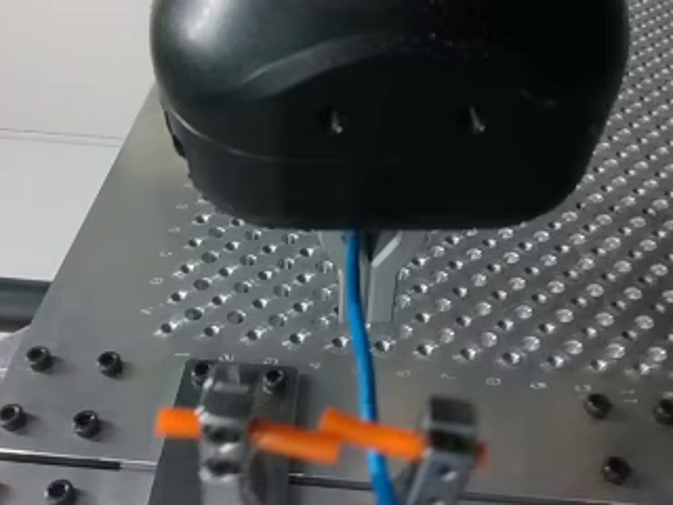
From where this photo was taken, how far away is pixel (11, 407) (m)? Round it. -> 0.25
Pixel (11, 407) to pixel (171, 219), how far (m)? Round it. -> 0.13
Tell me if pixel (171, 219) is nearer to the camera than 0.18 metres. -> no
Tell which is farther away: pixel (89, 89) or pixel (11, 344). -> pixel (89, 89)
